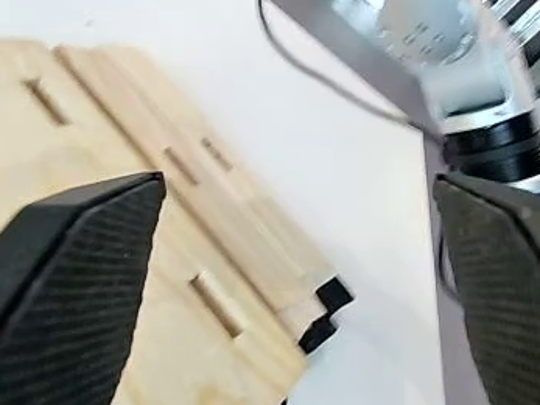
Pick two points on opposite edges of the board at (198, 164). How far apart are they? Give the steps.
Actual size ~ 22.6 cm
Edge pixels: (101, 48), (326, 317)
Size in pixels = sqrt((326 - 101)**2 + (317 - 48)**2) = 351 px
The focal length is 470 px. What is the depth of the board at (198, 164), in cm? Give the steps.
Distance = focal length * actual size / size in pixels = 470 * 22.6 / 351 = 30.3 cm
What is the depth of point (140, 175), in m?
0.096
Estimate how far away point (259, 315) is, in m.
0.247
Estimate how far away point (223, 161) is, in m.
0.317
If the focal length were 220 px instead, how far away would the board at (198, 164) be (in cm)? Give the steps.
Distance = focal length * actual size / size in pixels = 220 * 22.6 / 351 = 14.2 cm
